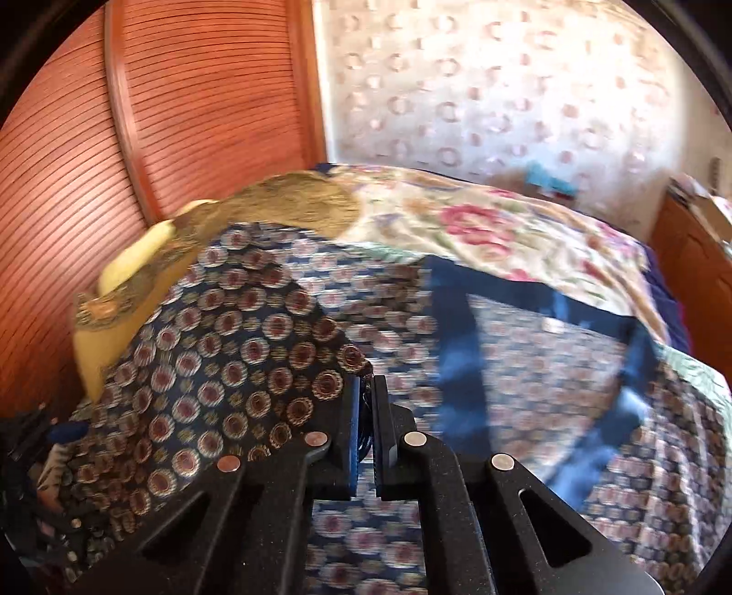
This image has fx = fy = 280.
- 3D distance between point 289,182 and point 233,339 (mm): 196
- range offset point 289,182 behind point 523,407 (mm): 126
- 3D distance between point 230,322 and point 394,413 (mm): 129
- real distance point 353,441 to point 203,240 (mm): 253
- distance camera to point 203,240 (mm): 242
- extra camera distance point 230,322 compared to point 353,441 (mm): 95
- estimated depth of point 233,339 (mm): 166
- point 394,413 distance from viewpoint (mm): 91
